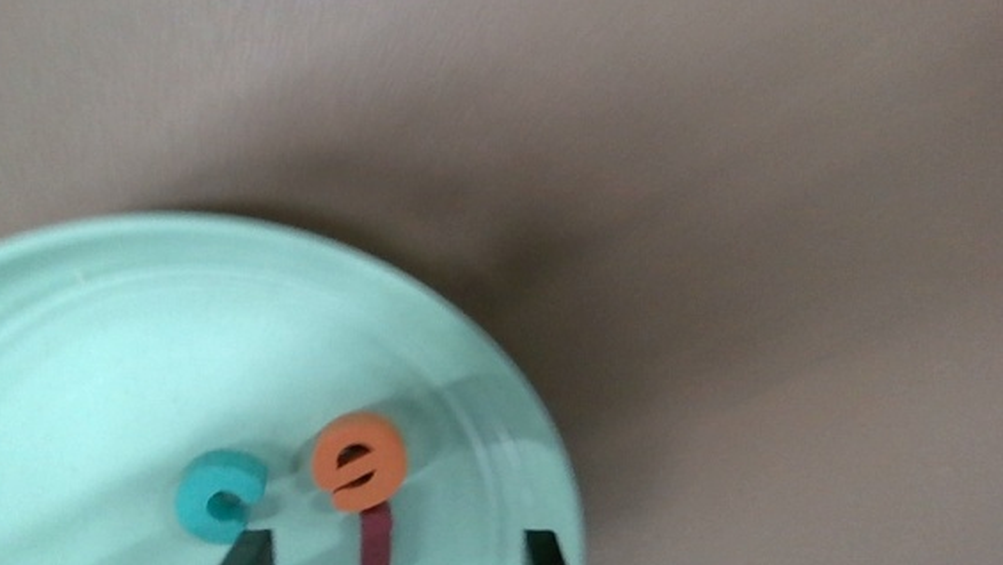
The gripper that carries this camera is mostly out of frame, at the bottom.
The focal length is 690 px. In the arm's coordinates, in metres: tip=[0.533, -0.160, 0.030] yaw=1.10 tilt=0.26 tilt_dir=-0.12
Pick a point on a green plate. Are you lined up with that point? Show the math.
Green plate: at (50, 379)
Spot straight below the gripper: (393, 500)
Error right in the image ≈ -0.084 m
Error up in the image ≈ 0.040 m
Image right, in the arm's axes = (cos(yaw), sin(yaw)) = (cos(1.10), sin(1.10)) = (0.454, 0.891)
Image up, in the arm's axes = (-sin(yaw), cos(yaw)) = (-0.891, 0.454)
Move = error right × image right + error up × image up = -0.084 × (0.454, 0.891) + 0.040 × (-0.891, 0.454) = (-0.074, -0.057) m
New position = tip + move = (0.533, -0.160) + (-0.074, -0.057) = (0.459, -0.217) m
Length of the move = √((-0.074)² + (-0.057)²) = 0.093 m
Lined up (within 0.02 m)? 0.093 ≥ 0.02, so no
